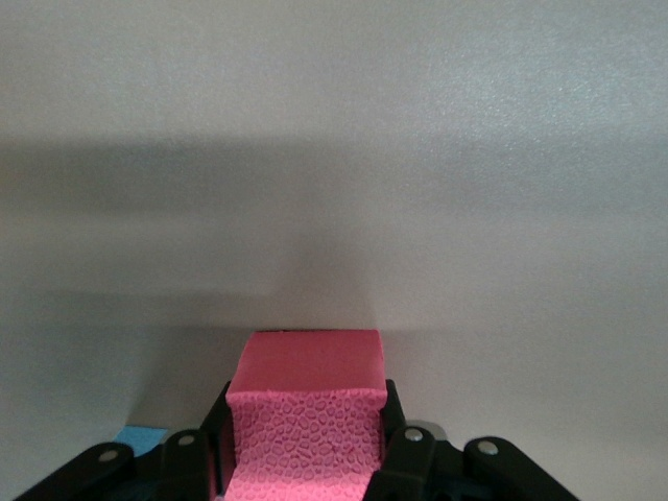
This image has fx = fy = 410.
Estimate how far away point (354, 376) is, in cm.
14.5
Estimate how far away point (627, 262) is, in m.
0.17
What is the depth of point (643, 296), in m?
0.18
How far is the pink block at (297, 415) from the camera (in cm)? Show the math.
Actual size ≈ 4.9 cm
Edge pixels: (233, 415), (379, 415)
Size in pixels = 379 - 233 = 146 px
Depth = focal length · actual size / size in pixels = 410 · 4.9 / 146 = 13.8 cm
